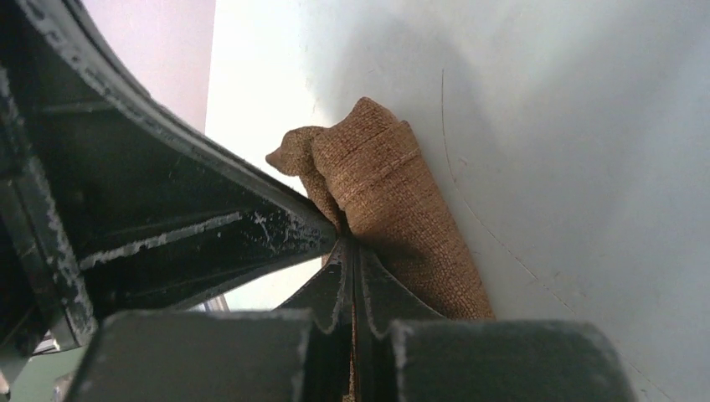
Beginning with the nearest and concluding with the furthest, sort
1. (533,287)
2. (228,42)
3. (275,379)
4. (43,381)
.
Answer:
(275,379), (533,287), (228,42), (43,381)

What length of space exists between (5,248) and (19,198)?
12mm

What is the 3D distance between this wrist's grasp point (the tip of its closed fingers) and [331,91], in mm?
68

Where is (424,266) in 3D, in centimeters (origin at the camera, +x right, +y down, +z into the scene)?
(2.0, 1.9, 10.7)

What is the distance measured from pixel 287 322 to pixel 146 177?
0.267 feet

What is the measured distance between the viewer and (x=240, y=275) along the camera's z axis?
11.5 cm

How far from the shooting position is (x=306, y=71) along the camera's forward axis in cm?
17.8

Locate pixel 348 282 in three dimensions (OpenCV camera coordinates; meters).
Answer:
(-0.002, 0.022, 0.096)

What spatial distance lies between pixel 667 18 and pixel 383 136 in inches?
2.67

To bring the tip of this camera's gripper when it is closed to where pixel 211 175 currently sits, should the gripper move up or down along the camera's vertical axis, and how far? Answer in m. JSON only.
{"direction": "up", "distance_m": 0.024}

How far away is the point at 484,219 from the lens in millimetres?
108

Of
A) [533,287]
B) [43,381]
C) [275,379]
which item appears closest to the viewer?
[275,379]

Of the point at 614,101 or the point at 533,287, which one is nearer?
the point at 614,101

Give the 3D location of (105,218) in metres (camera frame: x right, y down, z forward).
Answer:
(-0.066, 0.004, 0.094)

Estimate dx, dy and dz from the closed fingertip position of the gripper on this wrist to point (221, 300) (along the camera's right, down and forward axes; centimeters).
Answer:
(-14.7, 9.1, 24.2)

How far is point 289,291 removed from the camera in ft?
0.775

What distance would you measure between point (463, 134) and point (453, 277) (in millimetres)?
43

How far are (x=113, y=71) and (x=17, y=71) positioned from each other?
0.69 inches

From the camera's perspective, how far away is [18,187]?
0.077 m

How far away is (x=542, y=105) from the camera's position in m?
0.089

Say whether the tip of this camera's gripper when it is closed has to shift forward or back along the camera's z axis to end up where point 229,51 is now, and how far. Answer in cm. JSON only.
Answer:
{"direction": "forward", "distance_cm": 11.2}

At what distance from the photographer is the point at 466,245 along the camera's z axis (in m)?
0.114

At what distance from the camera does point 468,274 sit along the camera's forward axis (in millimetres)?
105

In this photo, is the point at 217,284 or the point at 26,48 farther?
the point at 217,284

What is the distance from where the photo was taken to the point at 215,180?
0.104 meters

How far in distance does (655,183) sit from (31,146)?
13.3 centimetres

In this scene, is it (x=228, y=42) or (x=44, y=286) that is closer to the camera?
(x=44, y=286)
